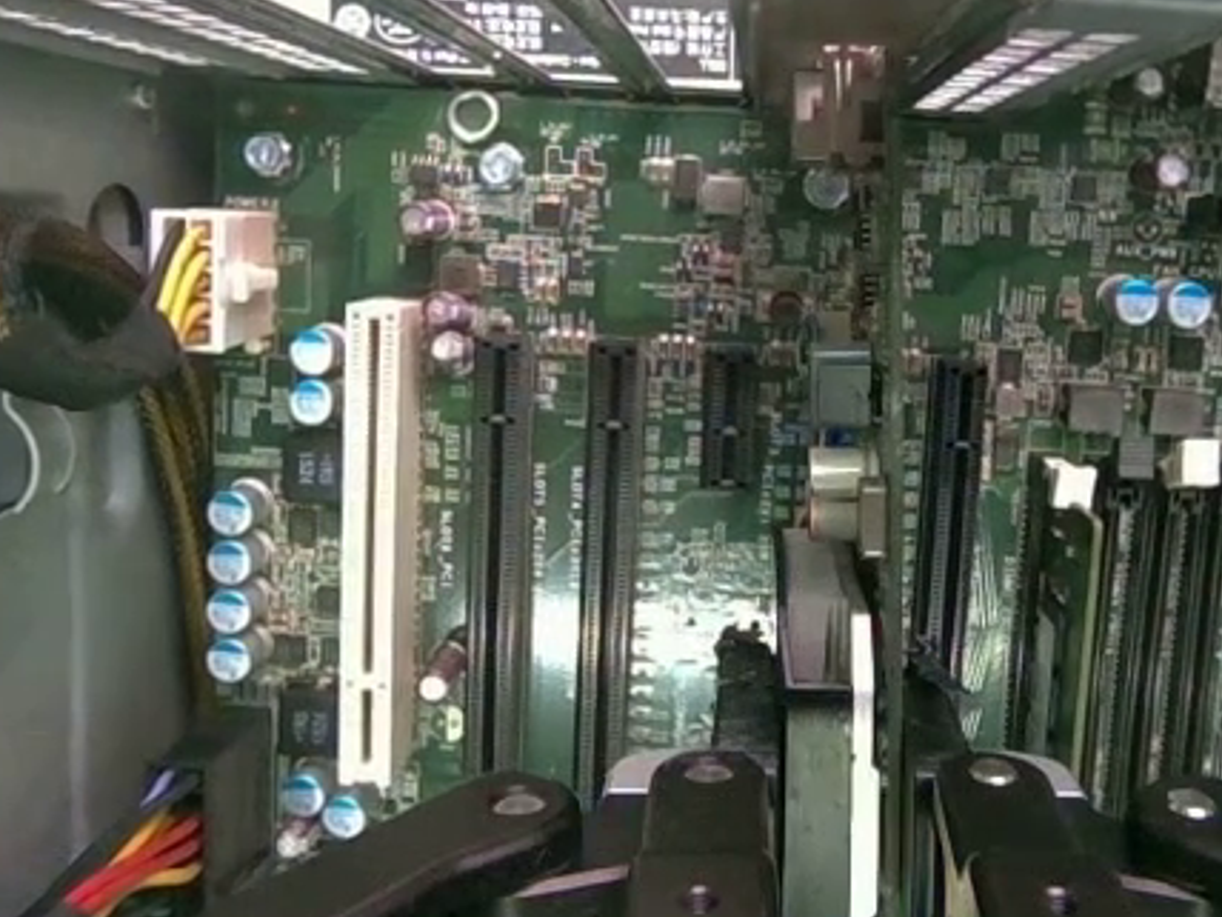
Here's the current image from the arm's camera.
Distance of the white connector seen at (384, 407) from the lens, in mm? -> The camera is 195mm from the white connector seen at (384, 407).
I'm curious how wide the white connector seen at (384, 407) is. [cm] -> 1.3cm
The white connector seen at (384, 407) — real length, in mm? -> It comes to about 87mm.
